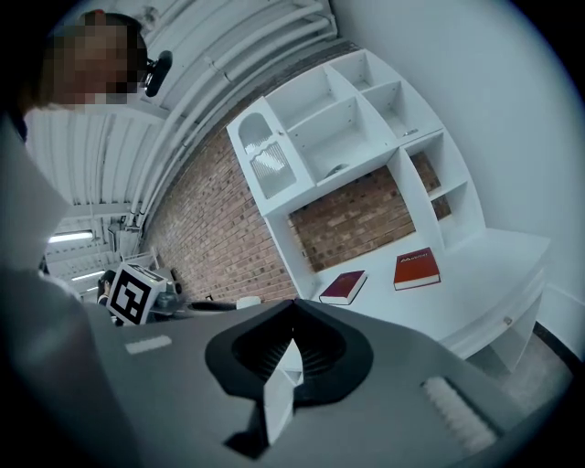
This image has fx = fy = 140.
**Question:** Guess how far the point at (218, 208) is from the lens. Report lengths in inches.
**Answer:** 47.7 inches.

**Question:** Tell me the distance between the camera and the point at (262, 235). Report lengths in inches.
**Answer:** The depth is 41.9 inches.

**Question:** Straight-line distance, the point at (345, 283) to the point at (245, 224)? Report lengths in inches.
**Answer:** ~34.6 inches

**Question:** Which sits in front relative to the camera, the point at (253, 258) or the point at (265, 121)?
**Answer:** Going with the point at (265, 121).

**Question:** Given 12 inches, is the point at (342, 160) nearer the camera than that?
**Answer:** No

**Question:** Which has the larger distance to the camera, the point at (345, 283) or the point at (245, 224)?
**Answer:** The point at (245, 224), it's more distant.

